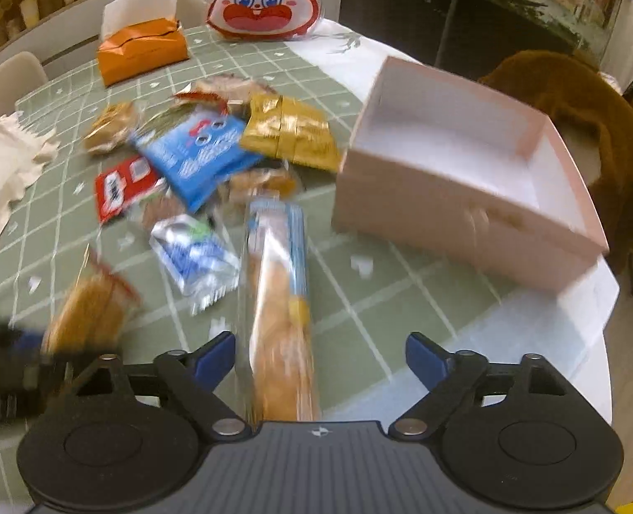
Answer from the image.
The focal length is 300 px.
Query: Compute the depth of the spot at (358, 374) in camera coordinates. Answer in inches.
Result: 6.4 in
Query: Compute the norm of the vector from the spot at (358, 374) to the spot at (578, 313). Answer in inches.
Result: 7.9 in
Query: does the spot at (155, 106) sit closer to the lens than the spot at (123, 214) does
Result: no
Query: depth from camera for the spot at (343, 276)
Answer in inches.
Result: 7.7 in
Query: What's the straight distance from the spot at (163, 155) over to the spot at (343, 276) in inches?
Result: 7.1 in
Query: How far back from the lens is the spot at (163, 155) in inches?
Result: 9.1 in
